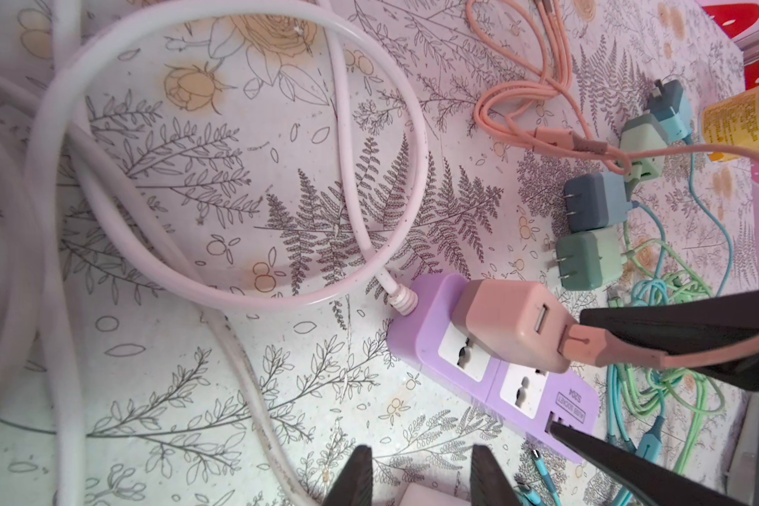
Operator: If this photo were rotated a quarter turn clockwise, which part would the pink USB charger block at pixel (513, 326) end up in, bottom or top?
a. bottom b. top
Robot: a
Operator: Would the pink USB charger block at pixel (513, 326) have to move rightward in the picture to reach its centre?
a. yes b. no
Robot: b
